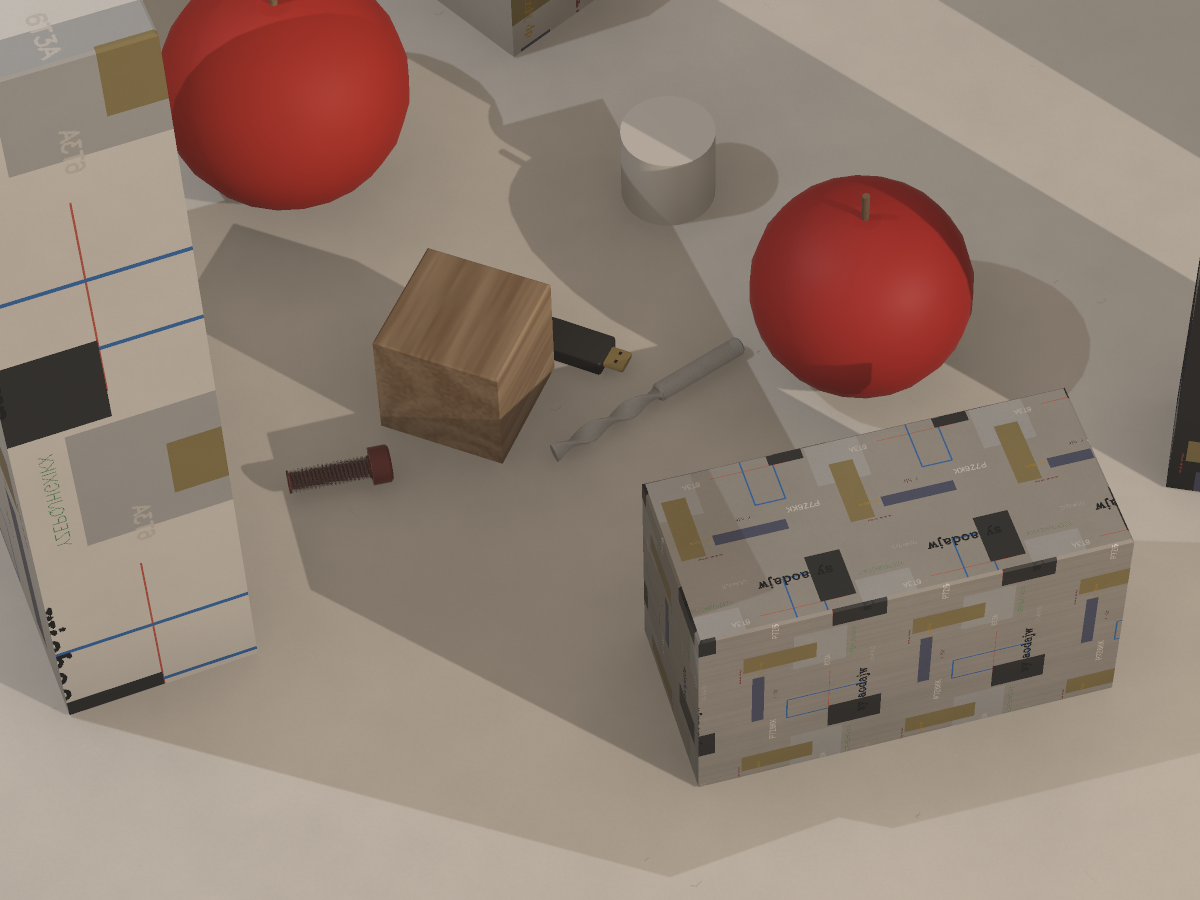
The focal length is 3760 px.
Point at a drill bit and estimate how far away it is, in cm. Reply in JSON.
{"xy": [656, 392], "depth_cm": 121.8}
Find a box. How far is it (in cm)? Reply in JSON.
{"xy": [883, 585], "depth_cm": 108.1}
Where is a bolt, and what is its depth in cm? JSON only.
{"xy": [345, 471], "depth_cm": 119.5}
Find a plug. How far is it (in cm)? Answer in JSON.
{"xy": [586, 348], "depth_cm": 122.9}
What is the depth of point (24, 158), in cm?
96.3
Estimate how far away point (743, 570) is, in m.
1.085
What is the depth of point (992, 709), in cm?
114.0
